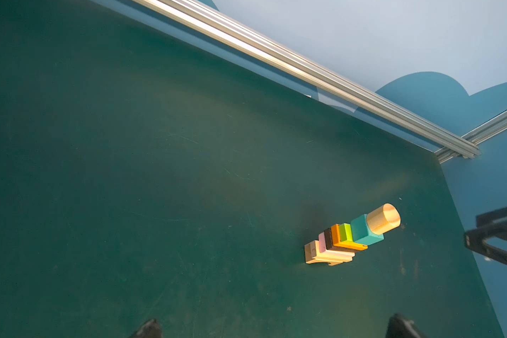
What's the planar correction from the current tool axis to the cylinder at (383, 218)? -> Right by 5.6 inches / down by 3.1 inches.
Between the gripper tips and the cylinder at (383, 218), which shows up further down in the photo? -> The gripper tips.
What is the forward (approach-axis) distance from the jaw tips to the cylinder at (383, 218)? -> 7.4 inches.
